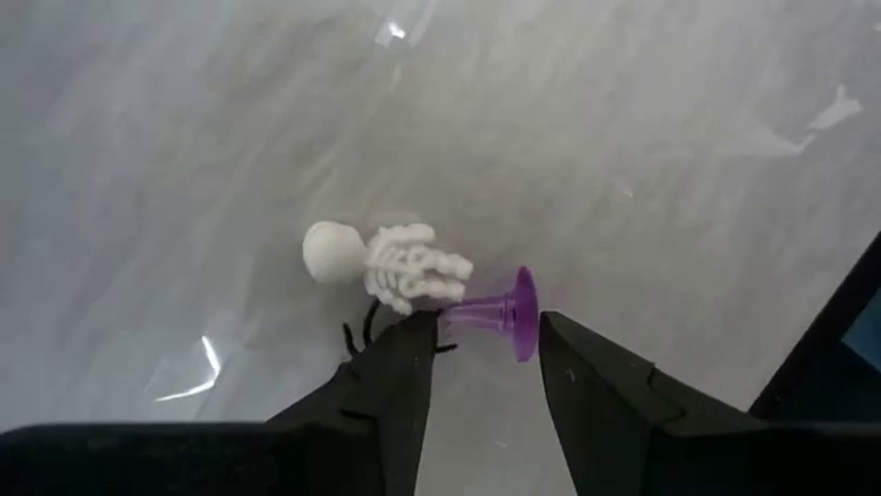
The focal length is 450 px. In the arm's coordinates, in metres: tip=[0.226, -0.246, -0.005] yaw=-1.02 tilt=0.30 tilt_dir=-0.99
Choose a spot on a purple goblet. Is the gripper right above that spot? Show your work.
Purple goblet: pixel (499, 313)
Where the gripper would land: (485, 330)
Error right in the picture ≈ 0.001 m
Error up in the picture ≈ 0.006 m
Picture right, in the arm's axes = (cos(yaw), sin(yaw)) = (cos(-1.02), sin(-1.02)) = (0.523, -0.852)
Picture up, in the arm's axes = (-sin(yaw), cos(yaw)) = (0.852, 0.523)
Move = error right × picture right + error up × picture up = 0.001 × (0.523, -0.852) + 0.006 × (0.852, 0.523) = (0.006, 0.002) m
New position = tip + move = (0.226, -0.246) + (0.006, 0.002) = (0.232, -0.244) m
Distance to move = √(0.006² + 0.002²) = 0.006 m
Lined up (within 0.02 m)? 0.006 < 0.02, so yes
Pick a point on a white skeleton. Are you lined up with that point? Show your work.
White skeleton: pixel (388, 262)
Where the gripper would land: (485, 330)
Error right in the picture ≈ -0.024 m
Error up in the picture ≈ 0.023 m
Picture right, in the arm's axes = (cos(yaw), sin(yaw)) = (cos(-1.02), sin(-1.02)) = (0.523, -0.852)
Picture up, in the arm's axes = (-sin(yaw), cos(yaw)) = (0.852, 0.523)
Move = error right × picture right + error up × picture up = -0.024 × (0.523, -0.852) + 0.023 × (0.852, 0.523) = (0.007, 0.032) m
New position = tip + move = (0.226, -0.246) + (0.007, 0.032) = (0.233, -0.214) m
Distance to move = √(0.007² + 0.032²) = 0.033 m
Lined up (within 0.02 m)? 0.033 ≥ 0.02, so no
